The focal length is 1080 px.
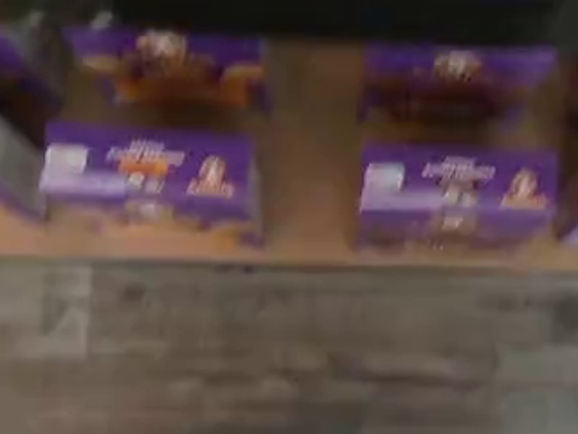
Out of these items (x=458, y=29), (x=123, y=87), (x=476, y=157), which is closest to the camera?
(x=458, y=29)

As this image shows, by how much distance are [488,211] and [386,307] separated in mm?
275

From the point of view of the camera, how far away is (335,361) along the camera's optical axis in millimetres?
994

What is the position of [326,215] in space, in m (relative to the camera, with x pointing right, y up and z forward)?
(0.032, 0.002, 0.941)

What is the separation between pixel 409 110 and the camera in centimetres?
91.4

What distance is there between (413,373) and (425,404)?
0.099 feet

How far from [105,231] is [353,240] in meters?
0.207

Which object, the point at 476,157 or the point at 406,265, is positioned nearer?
the point at 476,157

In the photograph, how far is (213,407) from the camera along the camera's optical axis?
990 mm

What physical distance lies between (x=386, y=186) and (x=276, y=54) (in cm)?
26.6

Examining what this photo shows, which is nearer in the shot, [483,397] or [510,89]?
[510,89]

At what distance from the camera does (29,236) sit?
0.950m

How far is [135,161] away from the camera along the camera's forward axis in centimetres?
74.9

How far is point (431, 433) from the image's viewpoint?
979 mm

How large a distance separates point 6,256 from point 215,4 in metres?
0.671

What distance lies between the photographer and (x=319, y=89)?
0.958m

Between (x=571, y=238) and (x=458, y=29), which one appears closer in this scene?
(x=458, y=29)

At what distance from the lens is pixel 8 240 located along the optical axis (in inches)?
37.42

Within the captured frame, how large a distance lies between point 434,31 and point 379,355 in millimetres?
674

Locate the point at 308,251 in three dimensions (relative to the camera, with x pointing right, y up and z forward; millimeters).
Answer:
(17, -29, 936)

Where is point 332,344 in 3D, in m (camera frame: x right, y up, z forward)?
(0.039, -0.118, 0.996)

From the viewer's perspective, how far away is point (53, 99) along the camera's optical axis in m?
0.945

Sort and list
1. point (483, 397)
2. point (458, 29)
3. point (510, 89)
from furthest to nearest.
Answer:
1. point (483, 397)
2. point (510, 89)
3. point (458, 29)
